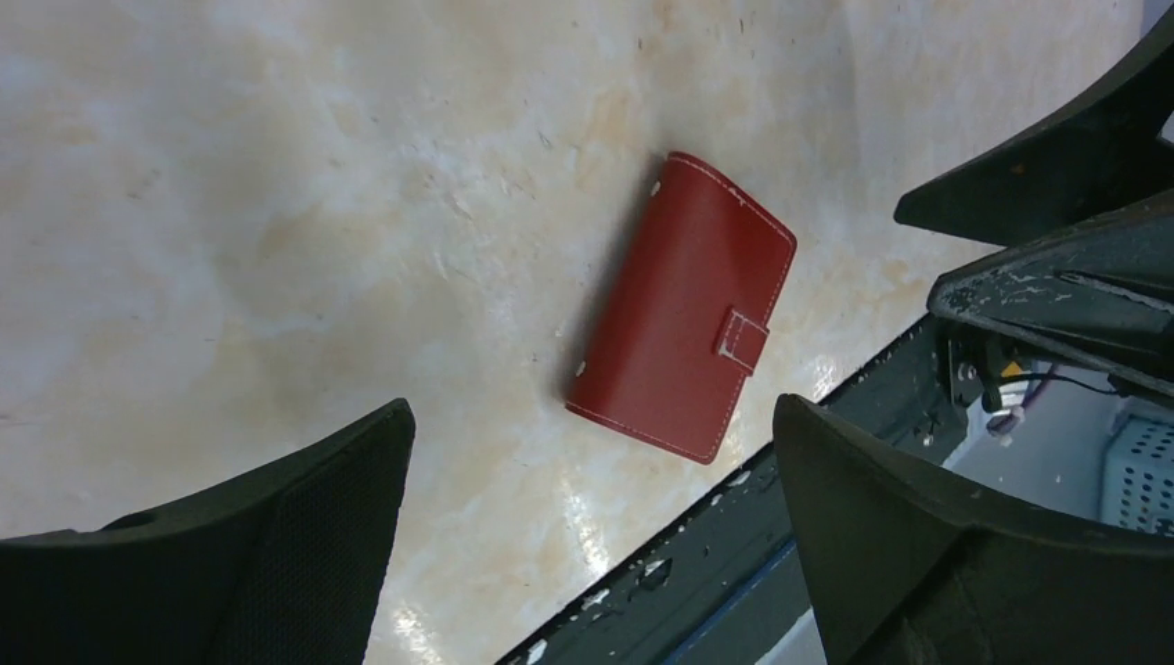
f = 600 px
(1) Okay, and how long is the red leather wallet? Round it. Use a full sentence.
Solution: The maximum extent of the red leather wallet is roughly 10 cm.
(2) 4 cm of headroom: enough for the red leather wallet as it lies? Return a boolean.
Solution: true
